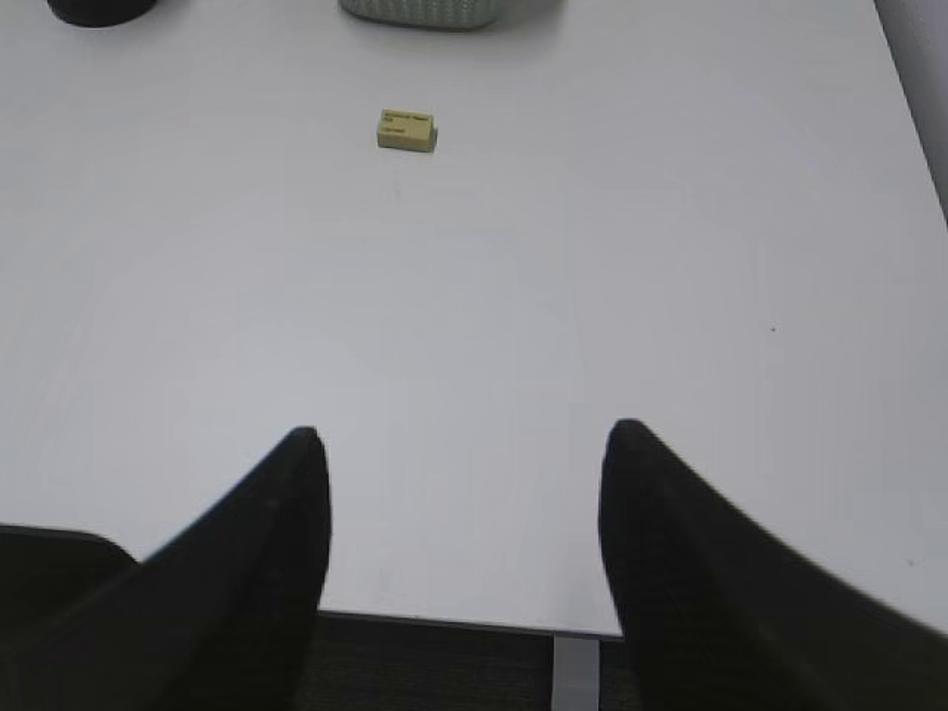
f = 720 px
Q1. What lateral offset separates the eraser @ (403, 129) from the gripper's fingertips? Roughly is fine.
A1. 33 millimetres to the left.

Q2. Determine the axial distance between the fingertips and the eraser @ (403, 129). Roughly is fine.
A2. 347 millimetres.

